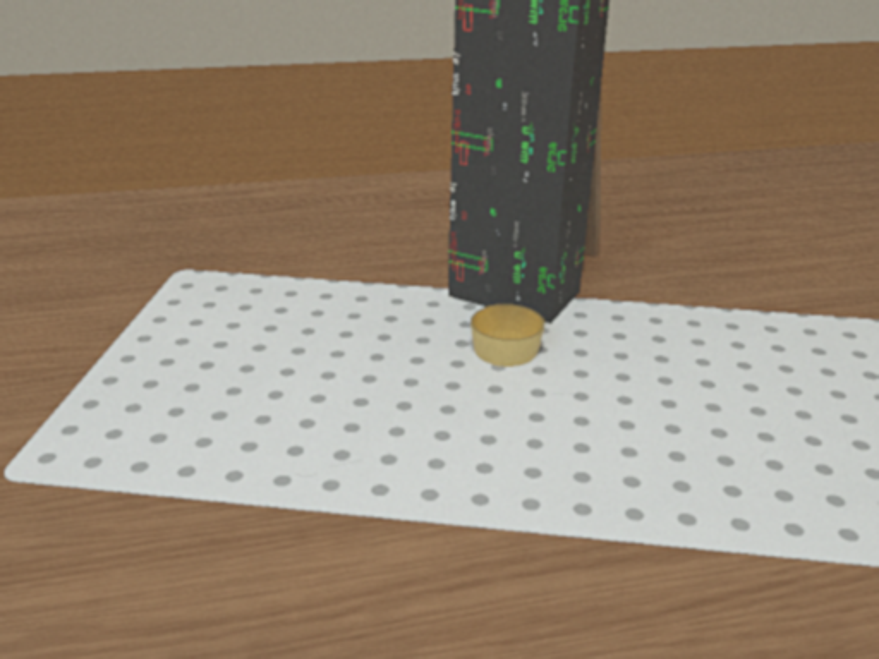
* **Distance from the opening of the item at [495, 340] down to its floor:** 14 millimetres
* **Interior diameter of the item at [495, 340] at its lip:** 35 millimetres
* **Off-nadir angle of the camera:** 61 degrees
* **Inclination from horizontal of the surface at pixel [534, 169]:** 90 degrees
